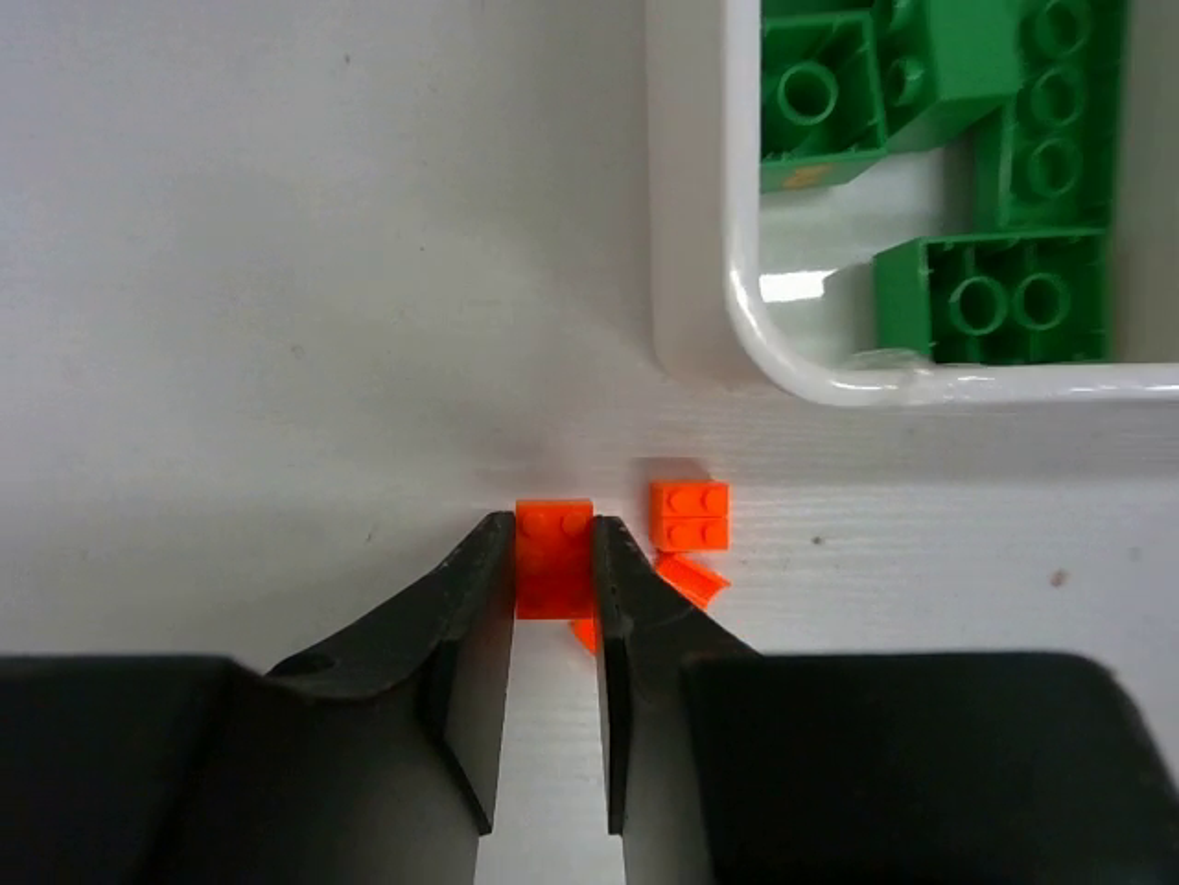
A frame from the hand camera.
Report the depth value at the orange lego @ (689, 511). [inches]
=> 6.5 inches
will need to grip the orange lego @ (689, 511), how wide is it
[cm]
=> 1.8 centimeters
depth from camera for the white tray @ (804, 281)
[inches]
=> 7.0 inches
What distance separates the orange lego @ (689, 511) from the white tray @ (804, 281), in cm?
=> 6.5 centimeters
